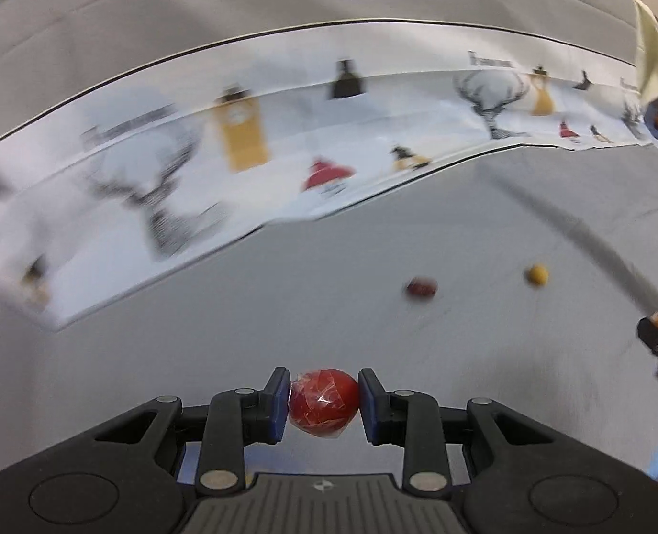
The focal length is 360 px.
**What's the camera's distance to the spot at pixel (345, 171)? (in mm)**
528 millimetres

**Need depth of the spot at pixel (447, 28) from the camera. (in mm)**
469 millimetres

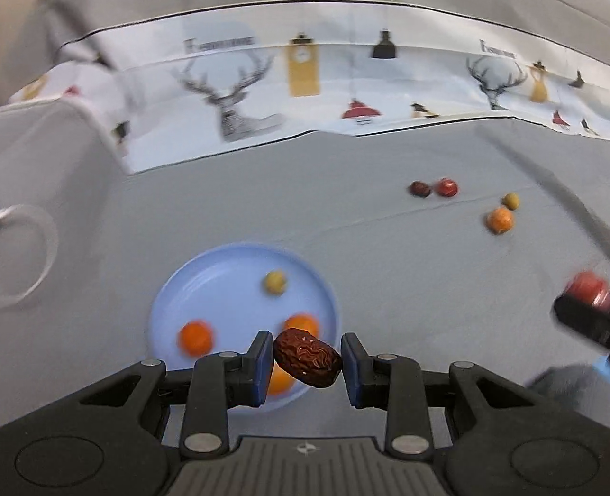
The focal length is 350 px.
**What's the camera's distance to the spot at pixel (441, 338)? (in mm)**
370 millimetres

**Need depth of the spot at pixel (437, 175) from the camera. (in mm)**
552 millimetres

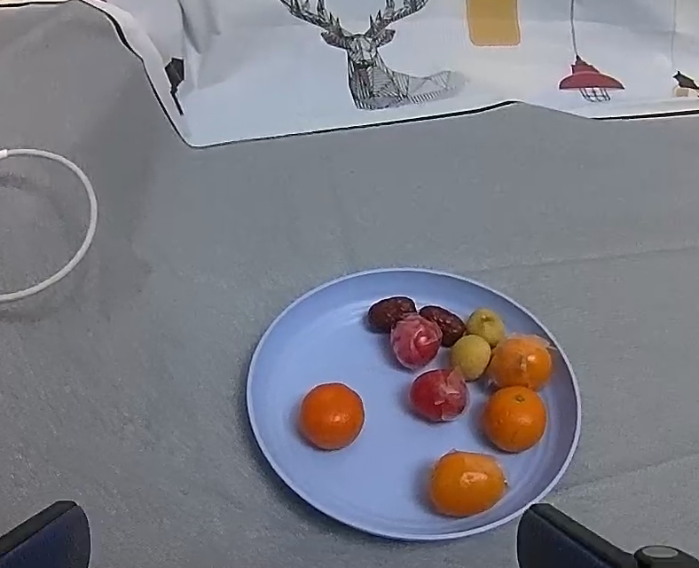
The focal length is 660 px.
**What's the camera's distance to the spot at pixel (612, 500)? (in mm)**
348 millimetres

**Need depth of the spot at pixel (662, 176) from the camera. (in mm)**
577 millimetres

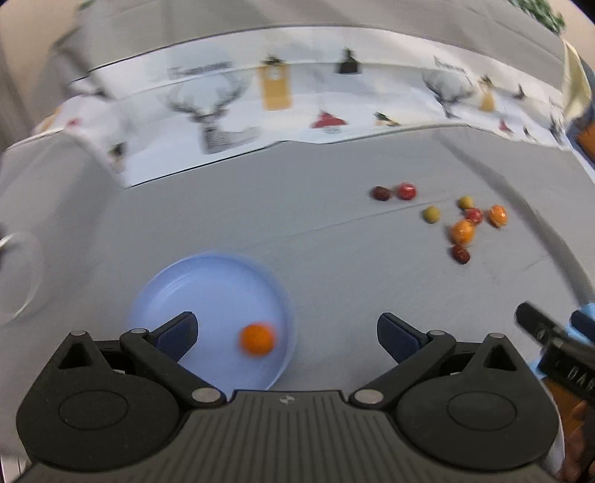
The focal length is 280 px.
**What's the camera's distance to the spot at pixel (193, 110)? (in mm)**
513 millimetres

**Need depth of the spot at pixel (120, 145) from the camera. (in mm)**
457 millimetres

